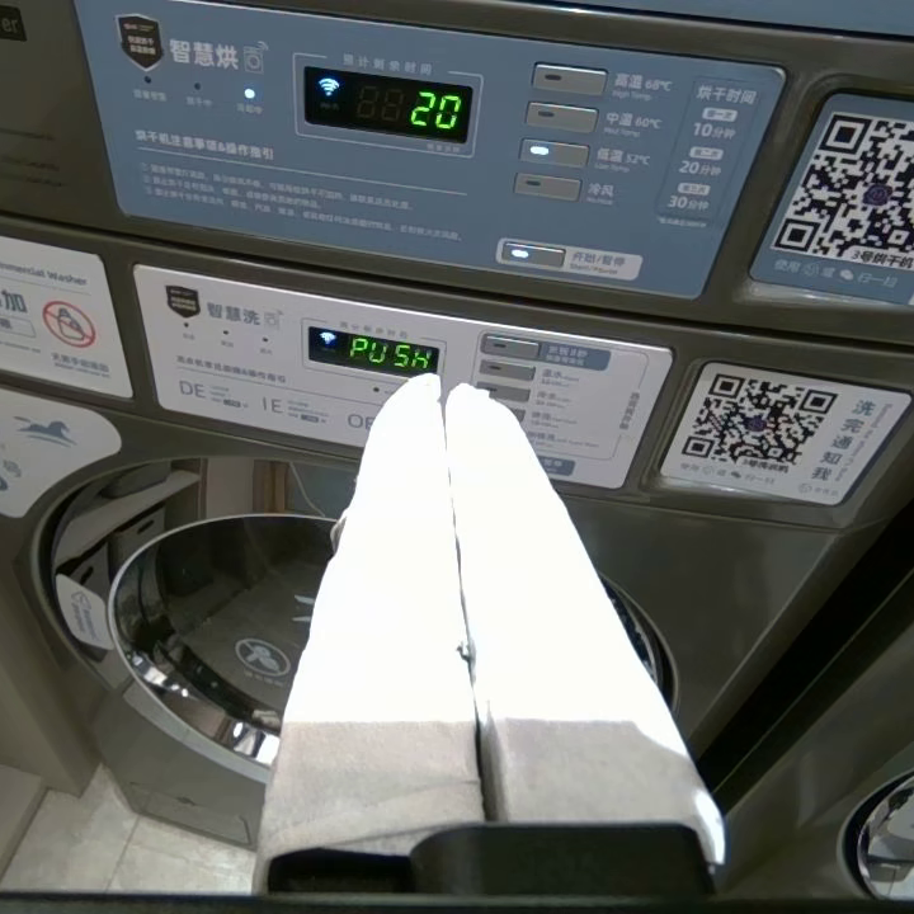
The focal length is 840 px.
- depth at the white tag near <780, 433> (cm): 43.6
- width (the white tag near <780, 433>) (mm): 102
